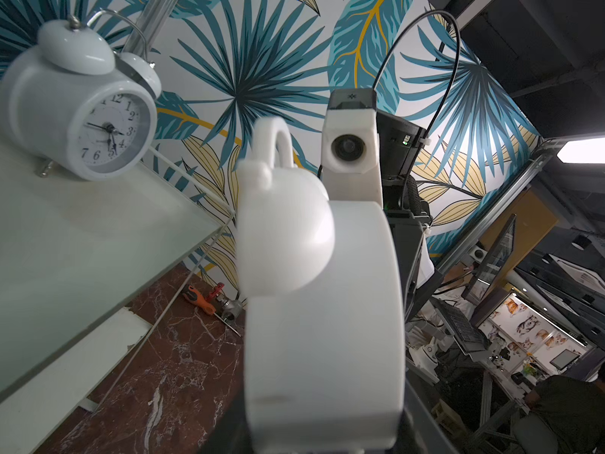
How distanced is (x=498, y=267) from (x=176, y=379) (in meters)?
0.855

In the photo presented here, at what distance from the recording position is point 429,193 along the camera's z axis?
73.2 centimetres

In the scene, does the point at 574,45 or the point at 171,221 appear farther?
the point at 574,45

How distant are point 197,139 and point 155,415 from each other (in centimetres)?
60.3

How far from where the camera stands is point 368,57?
0.655 metres

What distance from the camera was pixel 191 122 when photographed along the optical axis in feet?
2.399

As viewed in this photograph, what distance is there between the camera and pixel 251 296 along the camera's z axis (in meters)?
0.064

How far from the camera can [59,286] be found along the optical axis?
0.149m

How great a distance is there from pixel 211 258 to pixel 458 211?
78.3cm

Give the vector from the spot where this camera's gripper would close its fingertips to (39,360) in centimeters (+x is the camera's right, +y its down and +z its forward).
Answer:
(-12.1, 0.4, 2.5)

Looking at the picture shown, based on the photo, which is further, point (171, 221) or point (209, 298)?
point (209, 298)

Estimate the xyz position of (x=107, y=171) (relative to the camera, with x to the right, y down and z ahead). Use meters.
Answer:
(-0.164, -0.044, 0.231)

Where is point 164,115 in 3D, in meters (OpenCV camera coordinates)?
(-0.375, -0.287, 0.733)

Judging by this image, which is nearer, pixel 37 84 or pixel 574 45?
pixel 37 84

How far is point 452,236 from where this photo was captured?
0.764m

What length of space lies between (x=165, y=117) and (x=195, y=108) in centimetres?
8.9

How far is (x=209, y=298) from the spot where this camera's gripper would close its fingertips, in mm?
669

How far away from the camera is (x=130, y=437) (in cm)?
40.4

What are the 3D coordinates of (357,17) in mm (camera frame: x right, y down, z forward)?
(142, -501, 637)

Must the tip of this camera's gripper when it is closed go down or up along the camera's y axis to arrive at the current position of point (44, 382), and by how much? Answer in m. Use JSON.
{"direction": "down", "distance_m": 0.087}

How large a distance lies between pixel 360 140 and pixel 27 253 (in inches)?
7.70

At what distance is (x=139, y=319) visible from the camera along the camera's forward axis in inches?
14.54

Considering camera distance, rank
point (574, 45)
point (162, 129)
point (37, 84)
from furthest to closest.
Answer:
point (574, 45) → point (162, 129) → point (37, 84)

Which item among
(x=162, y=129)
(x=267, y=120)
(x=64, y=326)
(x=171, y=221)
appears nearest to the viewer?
(x=267, y=120)

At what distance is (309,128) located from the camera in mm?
708

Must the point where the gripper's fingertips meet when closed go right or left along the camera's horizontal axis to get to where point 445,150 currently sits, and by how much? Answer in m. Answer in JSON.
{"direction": "right", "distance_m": 0.406}

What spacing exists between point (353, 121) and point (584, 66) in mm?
2842
